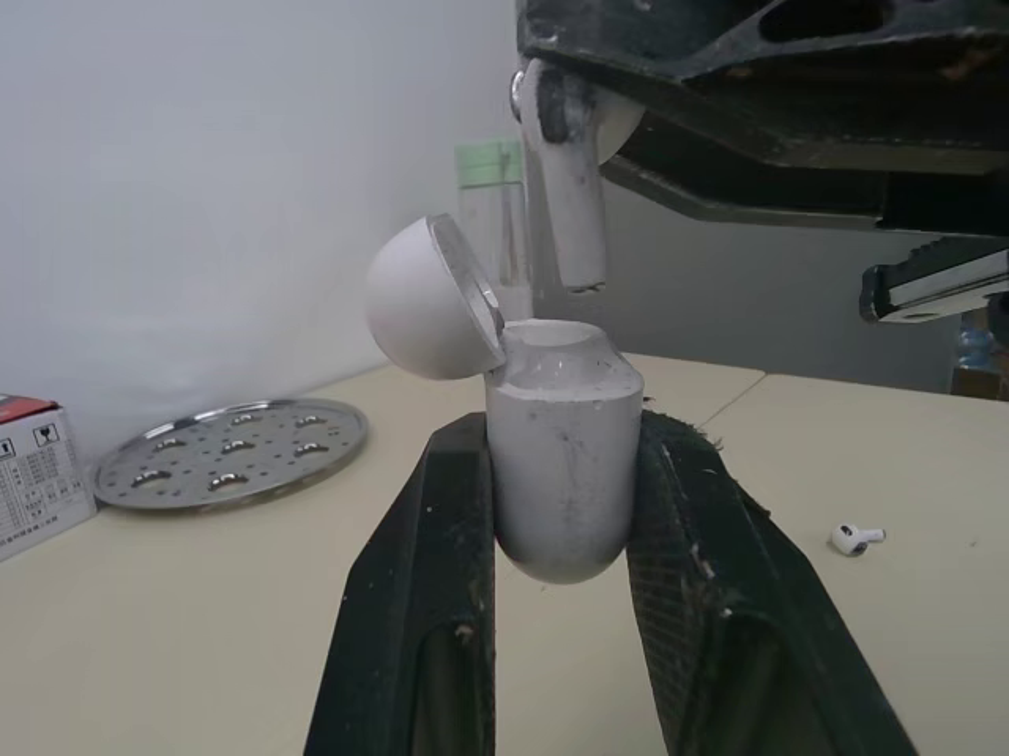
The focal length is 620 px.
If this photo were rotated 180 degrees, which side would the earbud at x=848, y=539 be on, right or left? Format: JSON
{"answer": "left"}
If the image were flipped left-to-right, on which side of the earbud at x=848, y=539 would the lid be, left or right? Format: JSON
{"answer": "right"}
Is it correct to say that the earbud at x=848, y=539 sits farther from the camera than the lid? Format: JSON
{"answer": "yes"}
